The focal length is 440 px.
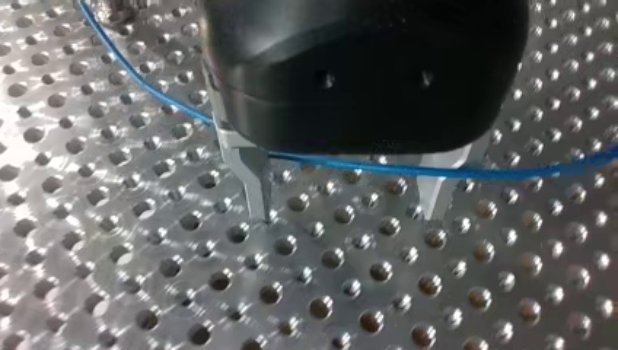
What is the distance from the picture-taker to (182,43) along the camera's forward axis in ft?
0.74

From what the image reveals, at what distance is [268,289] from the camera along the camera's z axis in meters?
0.17

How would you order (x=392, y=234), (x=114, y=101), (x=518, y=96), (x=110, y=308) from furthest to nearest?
(x=518, y=96)
(x=114, y=101)
(x=392, y=234)
(x=110, y=308)

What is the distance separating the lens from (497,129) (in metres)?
0.22

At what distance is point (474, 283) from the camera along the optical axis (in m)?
0.18

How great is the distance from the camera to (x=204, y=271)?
0.570 feet

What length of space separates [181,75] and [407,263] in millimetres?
139

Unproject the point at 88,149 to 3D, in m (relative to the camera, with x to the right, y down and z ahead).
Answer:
(-0.099, -0.017, 0.195)

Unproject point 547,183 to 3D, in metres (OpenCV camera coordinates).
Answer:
(0.107, -0.003, 0.204)

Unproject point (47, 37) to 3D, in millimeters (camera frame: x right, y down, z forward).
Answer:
(-134, -76, 223)

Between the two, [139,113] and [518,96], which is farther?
[518,96]

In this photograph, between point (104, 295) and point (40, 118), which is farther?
point (40, 118)

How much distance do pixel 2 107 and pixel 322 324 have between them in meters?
0.17

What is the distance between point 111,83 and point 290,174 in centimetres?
9.8

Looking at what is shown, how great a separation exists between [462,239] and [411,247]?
2.3cm

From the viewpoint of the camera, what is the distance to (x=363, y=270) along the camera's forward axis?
17.8 cm

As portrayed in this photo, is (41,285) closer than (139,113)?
Yes

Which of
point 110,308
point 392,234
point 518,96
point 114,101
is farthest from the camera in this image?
point 518,96

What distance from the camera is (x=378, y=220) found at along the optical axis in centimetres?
18.9

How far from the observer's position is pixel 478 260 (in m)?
0.18

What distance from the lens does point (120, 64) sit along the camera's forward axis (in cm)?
21.8

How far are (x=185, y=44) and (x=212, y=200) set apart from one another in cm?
9.0

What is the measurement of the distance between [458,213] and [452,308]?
42mm
